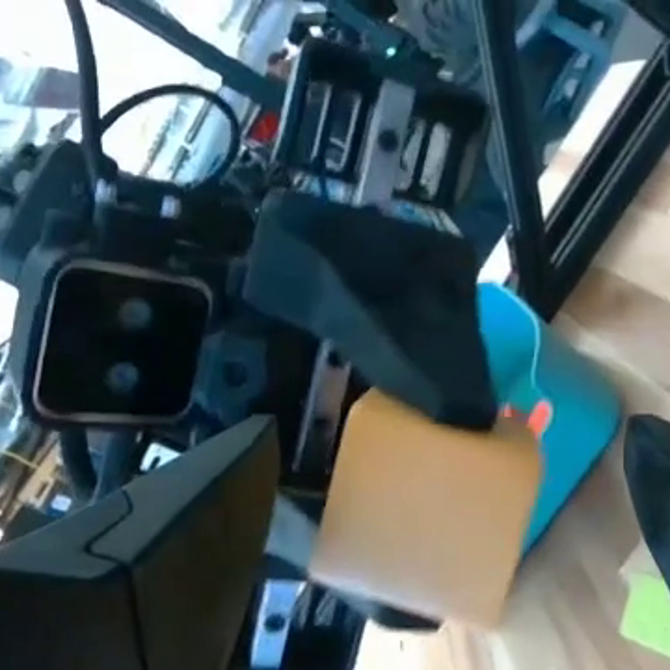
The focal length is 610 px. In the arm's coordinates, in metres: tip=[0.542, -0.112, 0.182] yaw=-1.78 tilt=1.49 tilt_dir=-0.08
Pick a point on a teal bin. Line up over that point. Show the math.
Teal bin: at (551, 384)
Spot straight below the gripper: (459, 445)
Error right in the image: about -0.055 m, ignoring height (the point only appears right of the landing spot because of the viewpoint)
Error up in the image: about 0.185 m
Image right, in the arm's axes = (cos(yaw), sin(yaw)) = (cos(-1.78), sin(-1.78)) = (-0.208, -0.978)
Image up, in the arm's axes = (-sin(yaw), cos(yaw)) = (0.978, -0.208)
Move = error right * image right + error up * image up = -0.055 * (-0.208, -0.978) + 0.185 * (0.978, -0.208) = (0.192, 0.015) m
New position = tip + move = (0.542, -0.112) + (0.192, 0.015) = (0.734, -0.097) m
Distance to move = sqrt(0.192^2 + 0.015^2) = 0.193 m
Lined up to begin with (within 0.02 m)? 0.193 >= 0.02, so no
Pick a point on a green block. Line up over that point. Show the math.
Green block: at (650, 626)
Spot straight below the gripper: (459, 445)
Error right in the image: about -0.089 m, ignoring height (the point only appears right of the landing spot because of the viewpoint)
Error up in the image: about 0.081 m, ignoring height (the point only appears below the landing spot because of the viewpoint)
Image right, in the arm's axes = (cos(yaw), sin(yaw)) = (cos(-1.78), sin(-1.78)) = (-0.208, -0.978)
Image up, in the arm's axes = (-sin(yaw), cos(yaw)) = (0.978, -0.208)
Move = error right * image right + error up * image up = -0.089 * (-0.208, -0.978) + 0.081 * (0.978, -0.208) = (0.098, 0.070) m
New position = tip + move = (0.542, -0.112) + (0.098, 0.070) = (0.640, -0.042) m
Distance to move = sqrt(0.098^2 + 0.070^2) = 0.120 m
Lined up to begin with (within 0.02 m)? 0.120 >= 0.02, so no
